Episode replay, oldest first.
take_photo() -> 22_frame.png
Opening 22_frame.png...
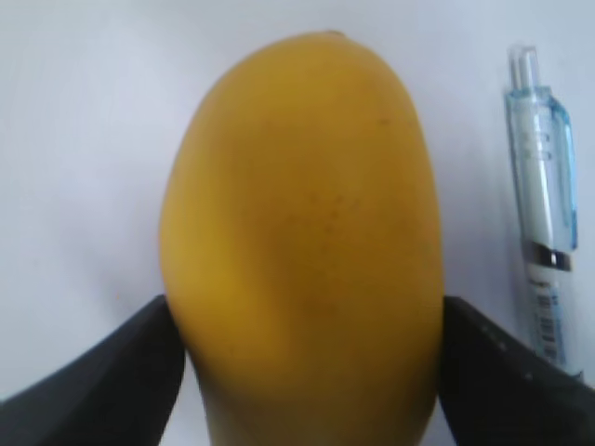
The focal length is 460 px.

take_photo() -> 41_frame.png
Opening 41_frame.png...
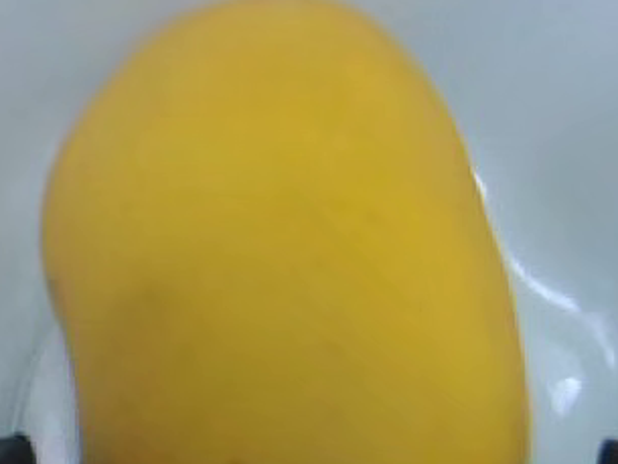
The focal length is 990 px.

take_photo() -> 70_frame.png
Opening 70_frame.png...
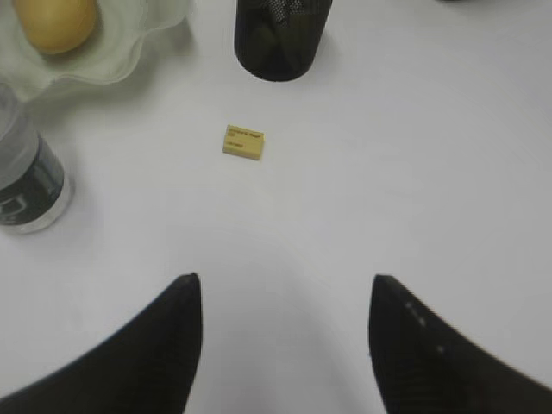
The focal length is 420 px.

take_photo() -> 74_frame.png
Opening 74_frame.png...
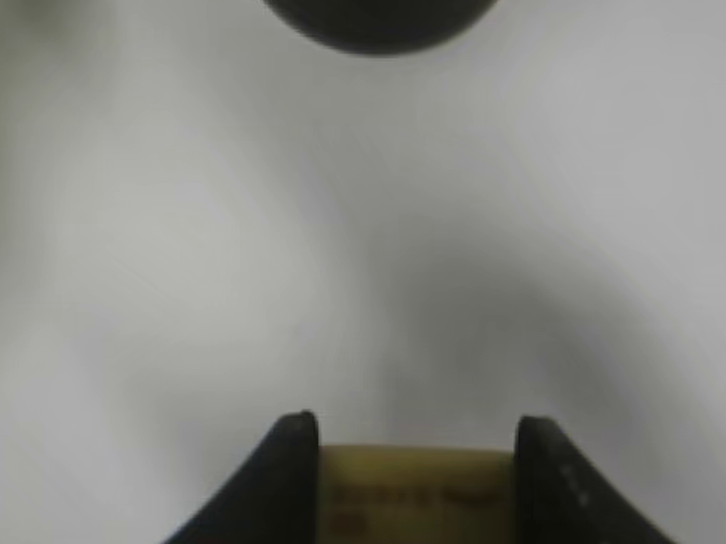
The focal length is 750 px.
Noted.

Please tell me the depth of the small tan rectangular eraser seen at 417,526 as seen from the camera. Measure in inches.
4.3
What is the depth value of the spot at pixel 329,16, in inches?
6.8
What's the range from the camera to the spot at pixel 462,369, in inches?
7.2
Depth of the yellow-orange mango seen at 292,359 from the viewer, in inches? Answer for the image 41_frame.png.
4.4
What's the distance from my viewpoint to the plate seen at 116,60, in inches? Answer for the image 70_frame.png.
13.3
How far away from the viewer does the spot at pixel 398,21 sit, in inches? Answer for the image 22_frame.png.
5.0
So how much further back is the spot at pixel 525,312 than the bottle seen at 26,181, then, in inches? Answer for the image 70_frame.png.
3.2
